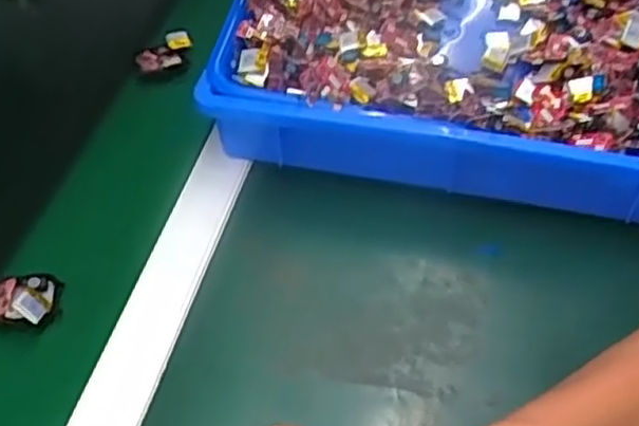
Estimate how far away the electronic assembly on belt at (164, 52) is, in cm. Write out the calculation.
Edges: (140, 73), (191, 38)
Physical size ≈ 5.4 cm
Size in the image = √((191 - 140)² + (73 - 38)²) = 62 px
Focal length ≈ 750 px
Distance from the camera = focal length × physical size / size in the image = 750 × 5.4 / 62 = 65.3 cm
